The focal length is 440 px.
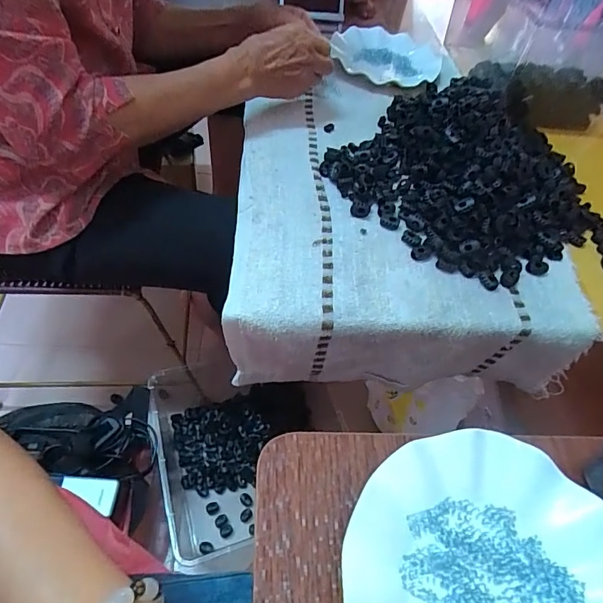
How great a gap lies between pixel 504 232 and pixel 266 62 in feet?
1.079

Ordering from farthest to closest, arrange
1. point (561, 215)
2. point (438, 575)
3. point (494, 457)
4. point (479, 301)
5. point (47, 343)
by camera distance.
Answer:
point (47, 343)
point (561, 215)
point (479, 301)
point (494, 457)
point (438, 575)

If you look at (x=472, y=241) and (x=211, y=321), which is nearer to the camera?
(x=472, y=241)

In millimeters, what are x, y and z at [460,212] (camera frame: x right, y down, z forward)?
(173, -97, 476)

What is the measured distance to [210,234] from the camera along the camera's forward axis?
20.61 inches

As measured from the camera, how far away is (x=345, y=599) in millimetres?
239

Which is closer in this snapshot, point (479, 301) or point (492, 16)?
point (479, 301)

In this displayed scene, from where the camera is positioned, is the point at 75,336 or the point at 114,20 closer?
the point at 114,20

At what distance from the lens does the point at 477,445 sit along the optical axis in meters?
0.304

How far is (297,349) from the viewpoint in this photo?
17.42 inches

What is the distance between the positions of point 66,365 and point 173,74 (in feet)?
2.087

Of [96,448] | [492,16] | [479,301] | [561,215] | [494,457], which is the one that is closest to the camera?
[494,457]

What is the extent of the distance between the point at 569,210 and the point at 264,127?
0.390 metres

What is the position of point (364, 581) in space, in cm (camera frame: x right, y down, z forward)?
(3.6, 16.1, 25.1)

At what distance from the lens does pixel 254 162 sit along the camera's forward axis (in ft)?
1.717

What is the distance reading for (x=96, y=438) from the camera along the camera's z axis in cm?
60.1

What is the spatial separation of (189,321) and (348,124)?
18.91 inches

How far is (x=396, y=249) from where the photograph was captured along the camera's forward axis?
468 millimetres

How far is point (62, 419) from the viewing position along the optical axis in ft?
2.078

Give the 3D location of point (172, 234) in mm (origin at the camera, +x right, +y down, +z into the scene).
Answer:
(-155, -80, 526)

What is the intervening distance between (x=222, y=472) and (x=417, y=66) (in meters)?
0.741

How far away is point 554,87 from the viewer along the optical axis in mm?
611

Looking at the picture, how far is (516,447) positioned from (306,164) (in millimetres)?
381
